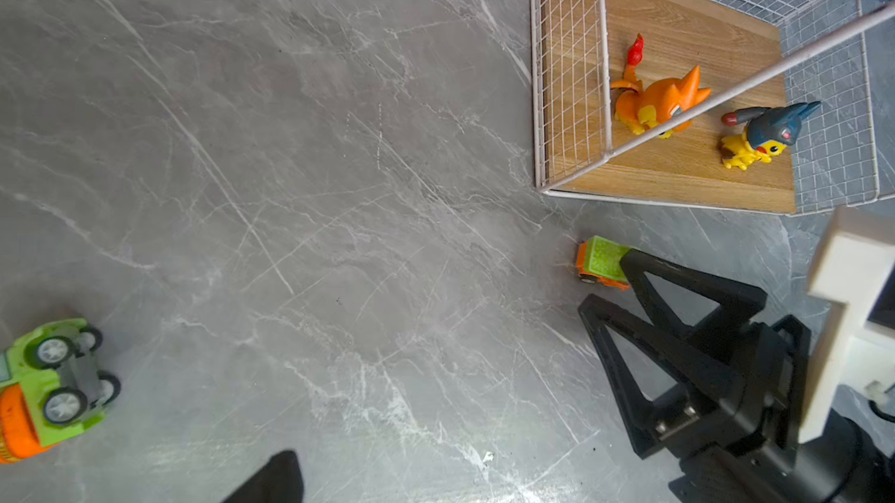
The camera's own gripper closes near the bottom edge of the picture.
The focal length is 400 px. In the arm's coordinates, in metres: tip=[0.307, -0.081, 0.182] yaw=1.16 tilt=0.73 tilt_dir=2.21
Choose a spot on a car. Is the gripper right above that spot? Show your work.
Car: pixel (50, 396)
Spot straight below the gripper: (386, 373)
Offset right in the picture ≈ -0.139 m
Offset up in the picture ≈ 0.004 m
Picture right, in the arm's axes = (cos(yaw), sin(yaw)) = (cos(1.16), sin(1.16)) = (0.399, 0.917)
Picture up, in the arm's axes = (-sin(yaw), cos(yaw)) = (-0.917, 0.399)
Move = offset right × picture right + offset up × picture up = -0.139 × (0.399, 0.917) + 0.004 × (-0.917, 0.399) = (-0.059, -0.126) m
Goal = tip + move = (0.307, -0.081) + (-0.059, -0.126) = (0.248, -0.207) m
Length of the move = √((-0.059)² + (-0.126)²) = 0.139 m
Lined up (within 0.02 m)? 0.139 ≥ 0.02, so no
